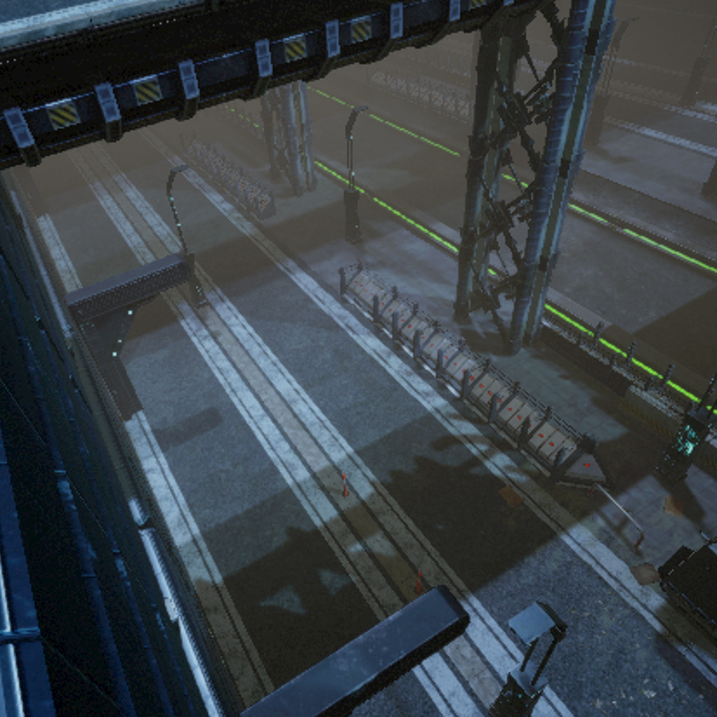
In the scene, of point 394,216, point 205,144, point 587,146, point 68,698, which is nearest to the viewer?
point 68,698

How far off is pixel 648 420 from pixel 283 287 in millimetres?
13829

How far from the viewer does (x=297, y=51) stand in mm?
9532

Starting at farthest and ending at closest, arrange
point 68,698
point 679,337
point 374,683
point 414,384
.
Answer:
1. point 679,337
2. point 414,384
3. point 374,683
4. point 68,698

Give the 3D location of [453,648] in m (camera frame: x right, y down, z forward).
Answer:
(2.06, 6.50, 12.66)

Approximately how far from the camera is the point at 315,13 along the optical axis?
936cm

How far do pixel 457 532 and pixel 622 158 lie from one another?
2337 centimetres

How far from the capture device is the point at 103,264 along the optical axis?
82.7 ft

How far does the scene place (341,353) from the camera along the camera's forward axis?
1999 cm

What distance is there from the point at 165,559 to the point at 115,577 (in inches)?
211

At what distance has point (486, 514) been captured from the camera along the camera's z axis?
15140mm

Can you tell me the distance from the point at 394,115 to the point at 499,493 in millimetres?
29271

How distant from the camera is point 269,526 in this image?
14960mm

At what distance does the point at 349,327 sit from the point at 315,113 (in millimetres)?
25862

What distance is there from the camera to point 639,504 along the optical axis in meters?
15.3

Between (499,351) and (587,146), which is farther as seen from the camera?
(587,146)

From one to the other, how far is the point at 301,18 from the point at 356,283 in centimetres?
1305

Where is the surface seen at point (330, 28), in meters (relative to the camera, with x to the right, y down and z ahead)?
(-0.53, -5.59, 9.52)

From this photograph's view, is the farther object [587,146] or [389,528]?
[587,146]

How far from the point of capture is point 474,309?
2022 centimetres

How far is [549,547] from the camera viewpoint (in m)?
14.4

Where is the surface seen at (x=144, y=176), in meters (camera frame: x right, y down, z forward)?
(-12.89, -10.90, 32.17)

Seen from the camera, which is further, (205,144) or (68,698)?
(205,144)
